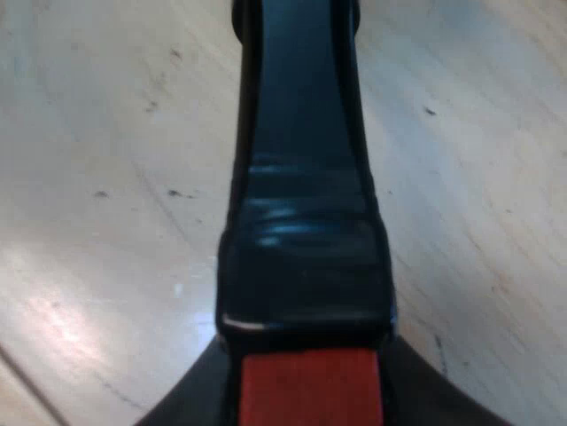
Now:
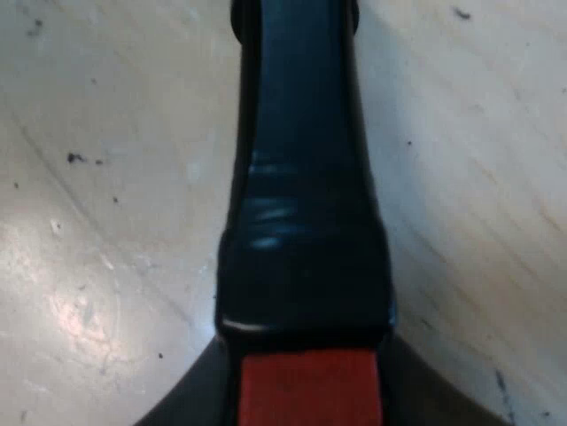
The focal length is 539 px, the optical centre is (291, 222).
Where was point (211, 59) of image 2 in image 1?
hidden
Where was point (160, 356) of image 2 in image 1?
hidden
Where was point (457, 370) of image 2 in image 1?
[412, 335]
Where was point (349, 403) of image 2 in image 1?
on the gripper
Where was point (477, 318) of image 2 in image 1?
[425, 302]
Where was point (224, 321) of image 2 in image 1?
on the gripper
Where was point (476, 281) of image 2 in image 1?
[425, 279]
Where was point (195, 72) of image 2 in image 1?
hidden
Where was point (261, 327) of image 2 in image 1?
moved
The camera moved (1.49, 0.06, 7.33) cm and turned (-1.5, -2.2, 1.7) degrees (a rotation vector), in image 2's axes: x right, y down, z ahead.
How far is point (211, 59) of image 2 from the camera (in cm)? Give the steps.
Same point in image 1: hidden, so can't triangulate
Depth by eye ≈ 14.2 cm
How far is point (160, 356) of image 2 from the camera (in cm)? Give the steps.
Same point in image 1: hidden, so can't triangulate
Depth by eye ≈ 12.9 cm
